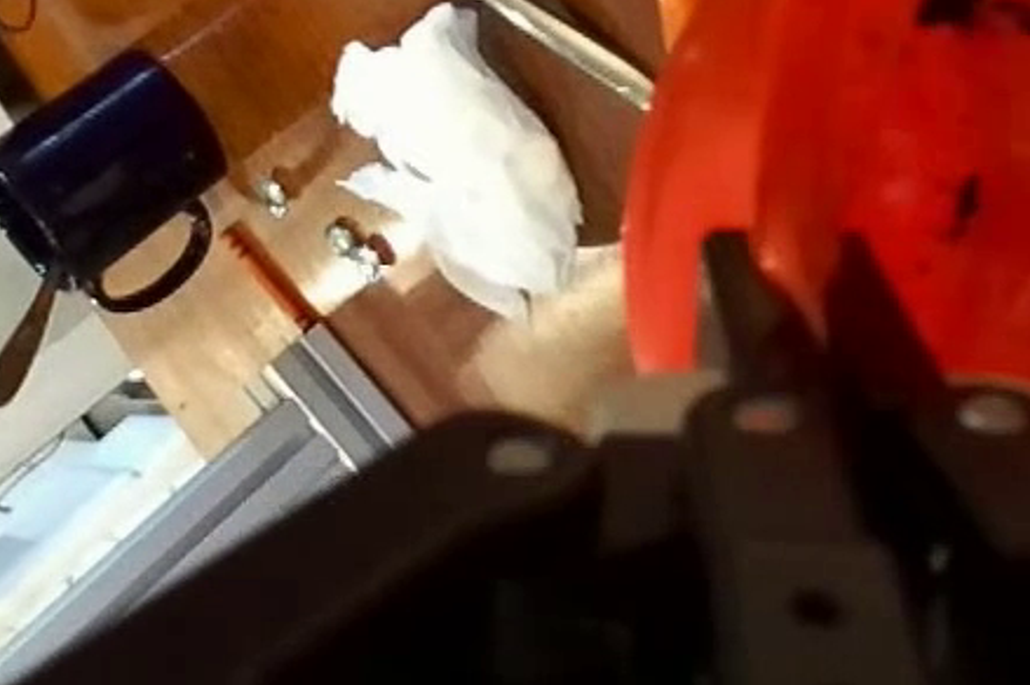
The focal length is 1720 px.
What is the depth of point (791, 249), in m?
0.157
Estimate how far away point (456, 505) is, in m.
0.113
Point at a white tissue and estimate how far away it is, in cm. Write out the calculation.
Location: (475, 179)
Edges: (376, 49), (534, 293)
Span in pixels = √((534 − 376)² + (293 − 49)²) = 291 px
True span ≈ 10.8 cm
Depth = focal length × true span / span in pixels = 1720 × 10.8 / 291 = 63.8 cm
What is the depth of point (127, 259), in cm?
90.8
